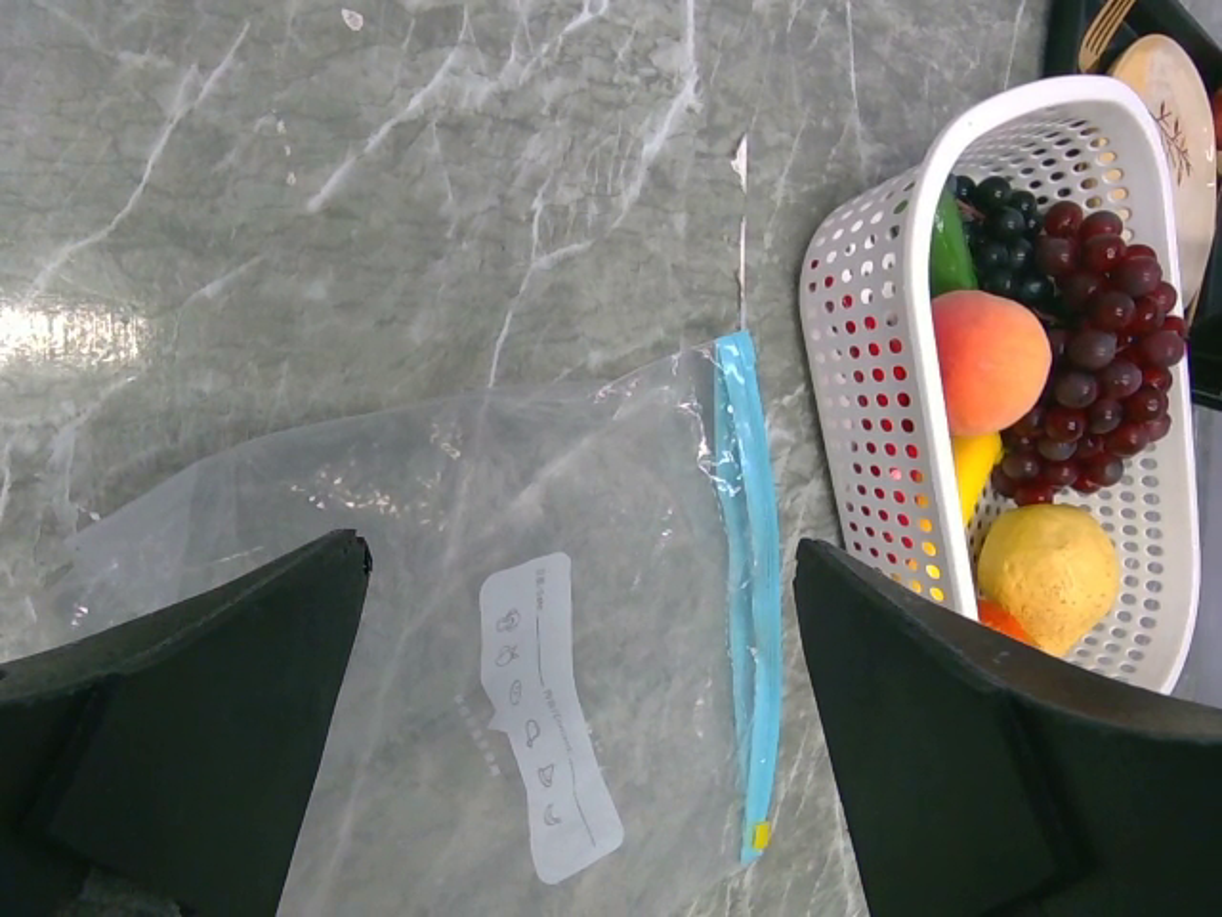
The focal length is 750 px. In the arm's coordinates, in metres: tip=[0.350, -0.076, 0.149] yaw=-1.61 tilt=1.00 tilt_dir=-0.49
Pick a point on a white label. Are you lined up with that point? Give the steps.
White label: pixel (575, 822)
Spot straight below the gripper: (376, 505)
Gap right in the image ≈ 0.069 m
Gap up in the image ≈ -0.121 m
Image right, in the arm's axes = (cos(yaw), sin(yaw)) = (cos(-1.61), sin(-1.61)) = (-0.039, -0.999)
Image up, in the arm's axes = (-sin(yaw), cos(yaw)) = (0.999, -0.039)
Move = gap right × image right + gap up × image up = 0.069 × (-0.039, -0.999) + (-0.121) × (0.999, -0.039) = (-0.124, -0.064) m
Target = tip + move = (0.350, -0.076) + (-0.124, -0.064) = (0.226, -0.140) m
Distance to move = √((-0.124)² + (-0.064)²) = 0.140 m
Lined up (within 0.02 m)? 0.140 ≥ 0.02, so no
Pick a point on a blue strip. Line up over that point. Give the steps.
Blue strip: pixel (739, 434)
Spot straight below the gripper: (376, 505)
Gap right in the image ≈ 0.148 m
Gap up in the image ≈ 0.028 m
Image right, in the arm's axes = (cos(yaw), sin(yaw)) = (cos(-1.61), sin(-1.61)) = (-0.039, -0.999)
Image up, in the arm's axes = (-sin(yaw), cos(yaw)) = (0.999, -0.039)
Move = gap right × image right + gap up × image up = 0.148 × (-0.039, -0.999) + 0.028 × (0.999, -0.039) = (0.022, -0.149) m
Target = tip + move = (0.350, -0.076) + (0.022, -0.149) = (0.372, -0.225) m
Distance to move = √(0.022² + (-0.149)²) = 0.151 m
Lined up before moving (within 0.02 m)? 0.151 ≥ 0.02, so no
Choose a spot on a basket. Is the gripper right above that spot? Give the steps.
Basket: pixel (1072, 138)
Spot straight below the gripper: (376, 505)
Gap right in the image ≈ 0.340 m
Gap up in the image ≈ 0.186 m
Image right, in the arm's axes = (cos(yaw), sin(yaw)) = (cos(-1.61), sin(-1.61)) = (-0.039, -0.999)
Image up, in the arm's axes = (-sin(yaw), cos(yaw)) = (0.999, -0.039)
Move = gap right × image right + gap up × image up = 0.340 × (-0.039, -0.999) + 0.186 × (0.999, -0.039) = (0.173, -0.347) m
Target = tip + move = (0.350, -0.076) + (0.173, -0.347) = (0.523, -0.423) m
Distance to move = √(0.173² + (-0.347)²) = 0.388 m
Lined up (within 0.02 m)? 0.388 ≥ 0.02, so no
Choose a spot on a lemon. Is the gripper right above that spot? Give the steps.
Lemon: pixel (1051, 564)
Spot straight below the gripper: (376, 505)
Gap right in the image ≈ 0.352 m
Gap up in the image ≈ -0.040 m
Image right, in the arm's axes = (cos(yaw), sin(yaw)) = (cos(-1.61), sin(-1.61)) = (-0.039, -0.999)
Image up, in the arm's axes = (-sin(yaw), cos(yaw)) = (0.999, -0.039)
Move = gap right × image right + gap up × image up = 0.352 × (-0.039, -0.999) + (-0.040) × (0.999, -0.039) = (-0.054, -0.350) m
Target = tip + move = (0.350, -0.076) + (-0.054, -0.350) = (0.296, -0.426) m
Distance to move = √((-0.054)² + (-0.350)²) = 0.354 m
Lined up (within 0.02 m)? 0.354 ≥ 0.02, so no
